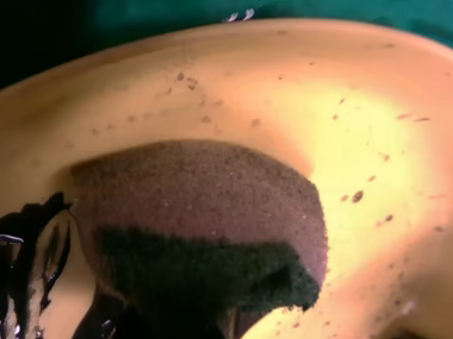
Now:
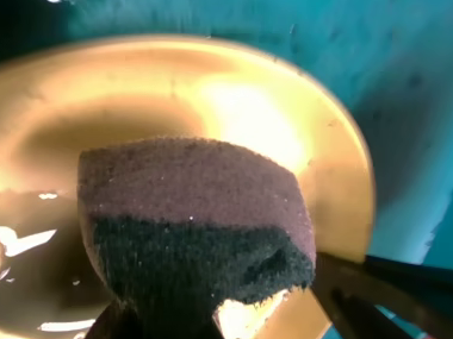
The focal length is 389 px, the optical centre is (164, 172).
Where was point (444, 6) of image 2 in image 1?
out of view
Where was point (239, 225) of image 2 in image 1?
moved
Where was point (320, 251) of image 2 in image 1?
[413, 323]
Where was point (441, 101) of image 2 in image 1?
out of view
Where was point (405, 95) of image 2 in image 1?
out of view
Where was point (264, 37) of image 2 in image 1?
out of view
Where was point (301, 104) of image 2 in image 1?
out of view
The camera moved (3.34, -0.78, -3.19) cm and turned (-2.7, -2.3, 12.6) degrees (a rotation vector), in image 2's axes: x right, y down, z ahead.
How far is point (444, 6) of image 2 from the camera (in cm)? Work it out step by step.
In image 1: out of view, so can't triangulate
Estimated depth ≈ 13.6 cm
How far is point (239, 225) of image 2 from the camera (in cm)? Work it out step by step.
In image 1: it moved, so can't triangulate
Estimated depth ≈ 7.4 cm
